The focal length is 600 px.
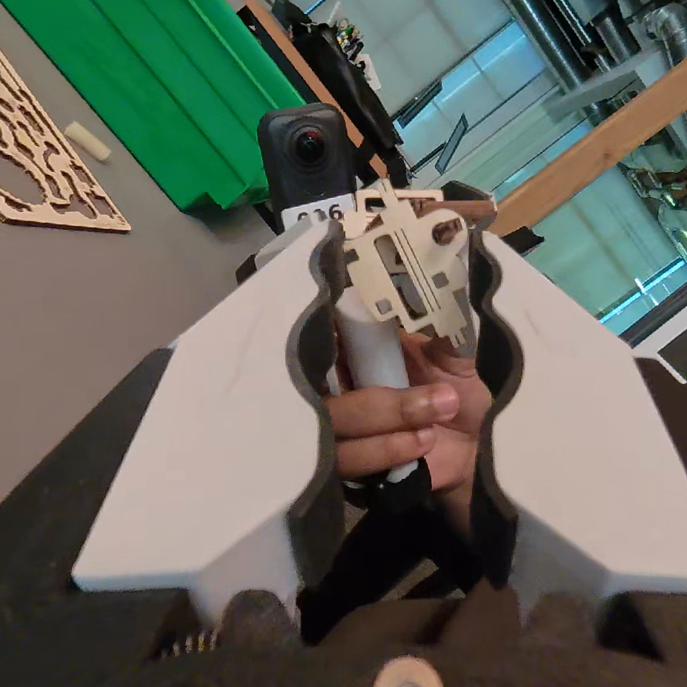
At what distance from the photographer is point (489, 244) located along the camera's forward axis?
12.0cm

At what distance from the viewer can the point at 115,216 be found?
0.348m

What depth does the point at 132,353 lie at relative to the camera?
287 millimetres

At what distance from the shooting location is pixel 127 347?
0.288m

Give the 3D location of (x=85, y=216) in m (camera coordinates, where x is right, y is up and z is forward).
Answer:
(-0.132, 0.070, 0.328)

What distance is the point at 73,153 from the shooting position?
354 millimetres

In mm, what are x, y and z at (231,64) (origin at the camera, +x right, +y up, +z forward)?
(-71, 187, 390)

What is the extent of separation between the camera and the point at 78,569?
7.0 cm

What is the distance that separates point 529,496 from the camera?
71 millimetres

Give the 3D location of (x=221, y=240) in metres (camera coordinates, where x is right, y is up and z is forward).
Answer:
(-0.089, 0.083, 0.467)

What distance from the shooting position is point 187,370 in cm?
9.5

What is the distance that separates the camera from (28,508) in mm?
77
